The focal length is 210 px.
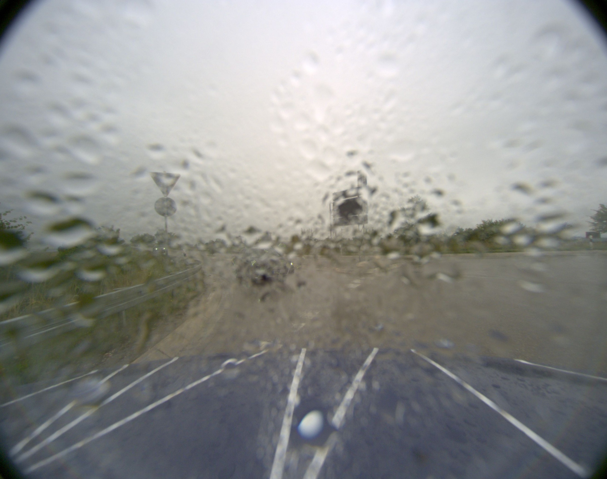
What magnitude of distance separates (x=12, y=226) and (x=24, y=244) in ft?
2.50

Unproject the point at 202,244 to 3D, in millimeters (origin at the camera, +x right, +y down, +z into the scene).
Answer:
(-23385, 602, 48976)

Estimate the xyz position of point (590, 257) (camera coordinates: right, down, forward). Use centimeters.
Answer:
(2137, 114, 1594)

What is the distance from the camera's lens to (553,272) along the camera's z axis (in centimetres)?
811

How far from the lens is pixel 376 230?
101 ft

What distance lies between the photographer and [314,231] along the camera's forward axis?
34.8 meters

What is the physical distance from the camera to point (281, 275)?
8343mm

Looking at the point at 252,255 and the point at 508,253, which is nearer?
the point at 252,255

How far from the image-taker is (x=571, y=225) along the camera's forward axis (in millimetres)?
22910

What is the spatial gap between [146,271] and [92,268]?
6.88 meters

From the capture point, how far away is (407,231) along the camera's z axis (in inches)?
983

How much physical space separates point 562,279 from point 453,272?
293 centimetres

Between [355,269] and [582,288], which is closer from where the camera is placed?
[582,288]

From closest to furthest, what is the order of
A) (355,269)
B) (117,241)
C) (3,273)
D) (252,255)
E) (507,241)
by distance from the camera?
(3,273)
(355,269)
(252,255)
(507,241)
(117,241)

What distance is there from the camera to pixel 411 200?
24371 millimetres

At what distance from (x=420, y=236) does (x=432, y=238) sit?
302 cm

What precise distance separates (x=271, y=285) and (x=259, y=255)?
3.36 meters

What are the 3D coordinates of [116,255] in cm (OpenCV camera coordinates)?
(-2676, 187, 3034)

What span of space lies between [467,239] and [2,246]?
32577 millimetres

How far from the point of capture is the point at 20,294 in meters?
6.26

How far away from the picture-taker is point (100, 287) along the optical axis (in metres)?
8.73

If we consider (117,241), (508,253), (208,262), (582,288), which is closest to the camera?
(582,288)
